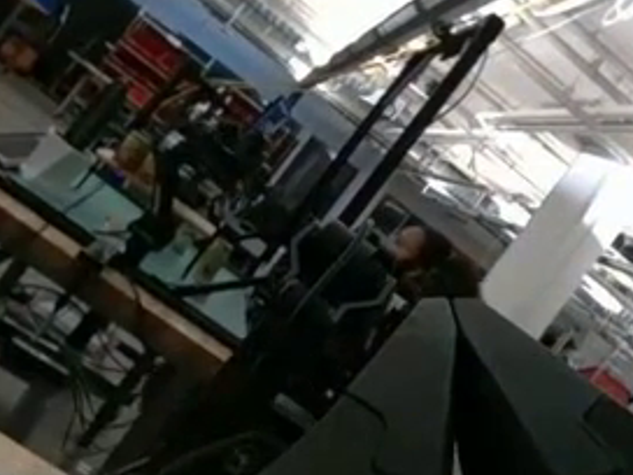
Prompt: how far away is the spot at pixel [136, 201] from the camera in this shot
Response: Maybe 2.00 metres.

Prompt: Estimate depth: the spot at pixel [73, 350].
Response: I'd estimate 2.75 metres.

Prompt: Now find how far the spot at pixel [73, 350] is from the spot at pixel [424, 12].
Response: About 2.28 metres apart.

